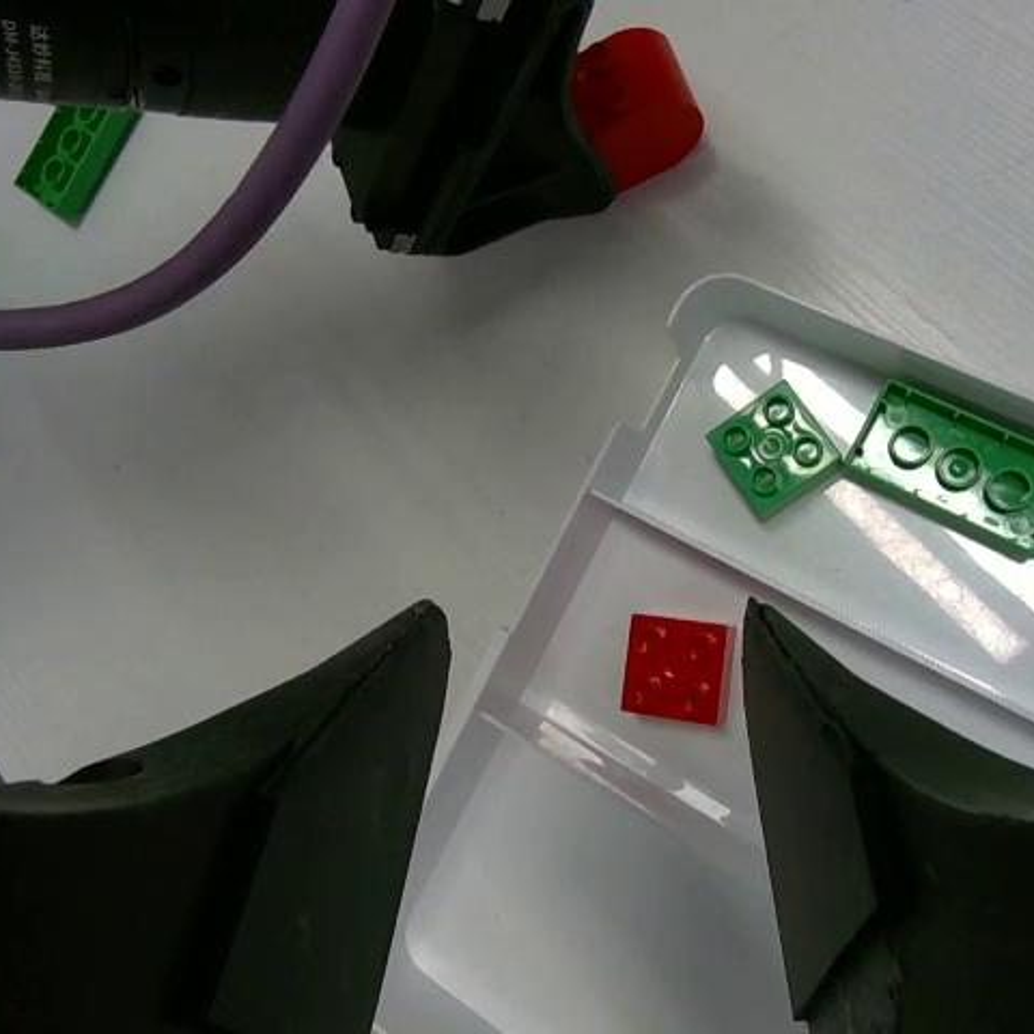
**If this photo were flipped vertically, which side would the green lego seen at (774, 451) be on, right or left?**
right

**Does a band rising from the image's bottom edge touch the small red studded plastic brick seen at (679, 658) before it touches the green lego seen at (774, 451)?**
yes

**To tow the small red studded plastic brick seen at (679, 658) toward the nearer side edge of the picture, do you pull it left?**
no

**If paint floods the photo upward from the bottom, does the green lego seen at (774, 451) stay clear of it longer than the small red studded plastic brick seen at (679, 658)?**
yes

